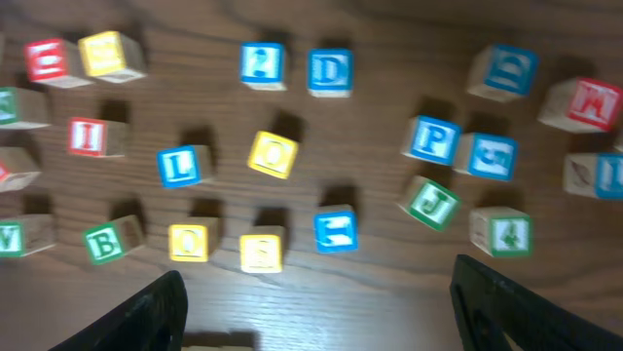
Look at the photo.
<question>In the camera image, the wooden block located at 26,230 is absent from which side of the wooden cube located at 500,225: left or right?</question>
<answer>right</answer>
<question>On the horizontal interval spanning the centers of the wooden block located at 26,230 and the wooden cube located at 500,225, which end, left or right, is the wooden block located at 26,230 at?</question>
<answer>left</answer>
